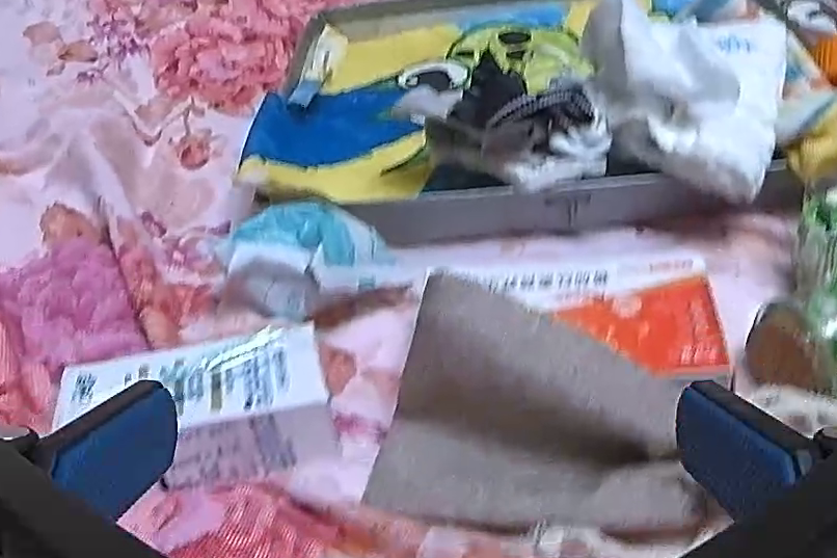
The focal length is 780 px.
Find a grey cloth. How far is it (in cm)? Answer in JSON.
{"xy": [523, 425], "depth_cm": 27.1}
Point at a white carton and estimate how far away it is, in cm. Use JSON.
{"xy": [252, 401], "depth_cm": 28.4}
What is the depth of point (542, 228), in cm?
41.8
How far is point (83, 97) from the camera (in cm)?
56.3
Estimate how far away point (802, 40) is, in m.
0.495
